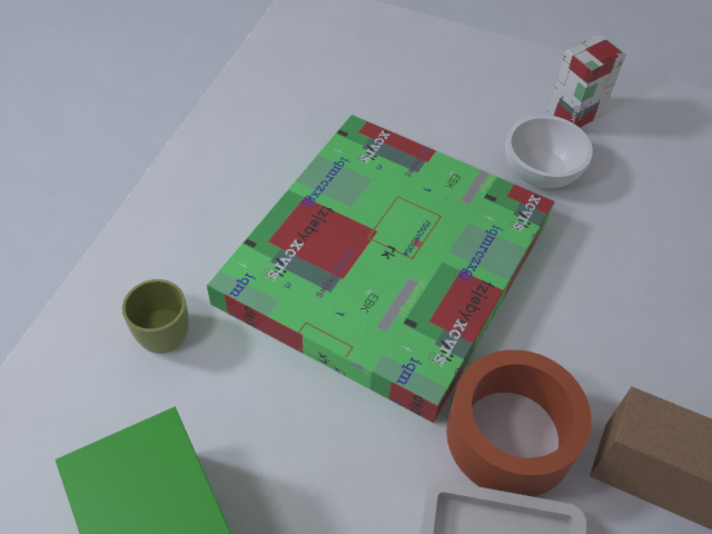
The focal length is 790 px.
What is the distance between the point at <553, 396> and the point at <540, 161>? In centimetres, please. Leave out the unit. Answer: 27.7
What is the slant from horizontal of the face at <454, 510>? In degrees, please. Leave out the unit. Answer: 0
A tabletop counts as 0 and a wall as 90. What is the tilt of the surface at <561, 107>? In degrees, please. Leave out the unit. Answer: 90
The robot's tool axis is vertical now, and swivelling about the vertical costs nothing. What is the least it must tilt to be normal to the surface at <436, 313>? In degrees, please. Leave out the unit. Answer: 0
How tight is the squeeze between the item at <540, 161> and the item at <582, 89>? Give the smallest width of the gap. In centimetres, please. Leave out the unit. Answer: 2.3
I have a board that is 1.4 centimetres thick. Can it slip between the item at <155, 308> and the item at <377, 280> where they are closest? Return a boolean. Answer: true
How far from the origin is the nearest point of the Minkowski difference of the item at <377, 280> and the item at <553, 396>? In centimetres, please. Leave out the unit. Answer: 0.6
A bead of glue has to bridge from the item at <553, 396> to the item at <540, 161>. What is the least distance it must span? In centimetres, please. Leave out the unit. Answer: 20.3
